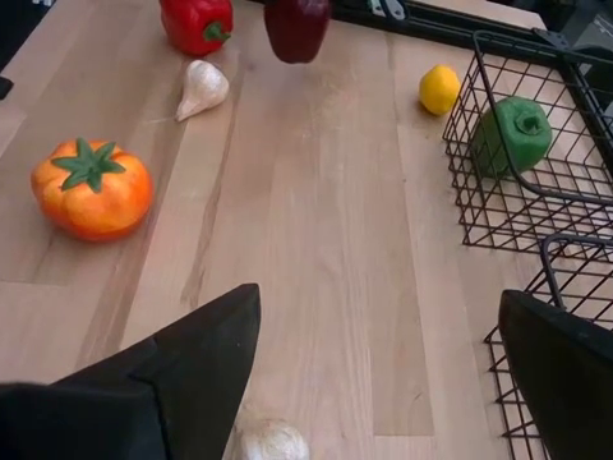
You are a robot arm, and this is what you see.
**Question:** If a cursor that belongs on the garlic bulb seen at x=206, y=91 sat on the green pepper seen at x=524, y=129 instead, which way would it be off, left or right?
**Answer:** right

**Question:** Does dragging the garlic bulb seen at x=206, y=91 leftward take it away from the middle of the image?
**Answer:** yes

